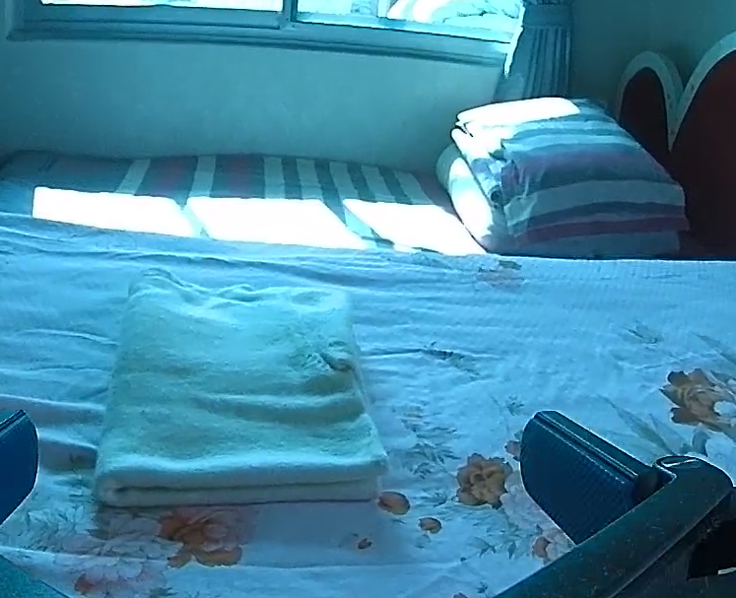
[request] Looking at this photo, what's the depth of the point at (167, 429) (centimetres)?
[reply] 43.5
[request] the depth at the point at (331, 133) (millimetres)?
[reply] 2338
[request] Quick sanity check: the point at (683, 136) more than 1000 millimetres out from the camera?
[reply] Yes
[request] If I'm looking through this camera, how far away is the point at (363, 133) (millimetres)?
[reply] 2349
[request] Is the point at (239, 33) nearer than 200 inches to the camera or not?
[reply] Yes
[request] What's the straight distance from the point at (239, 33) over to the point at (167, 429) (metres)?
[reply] 1.991
